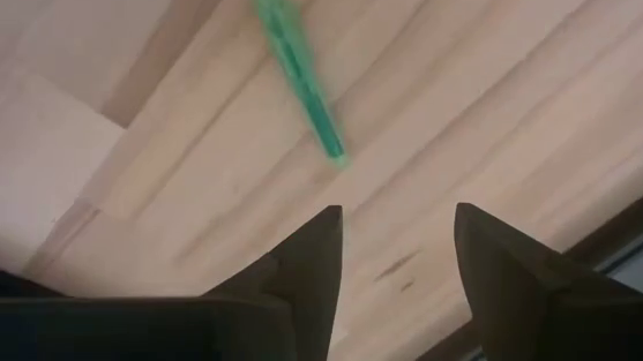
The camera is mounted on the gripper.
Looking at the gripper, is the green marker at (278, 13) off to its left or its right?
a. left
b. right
a

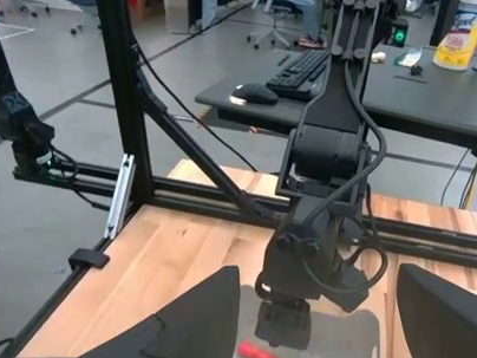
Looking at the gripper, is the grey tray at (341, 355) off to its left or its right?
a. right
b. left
a

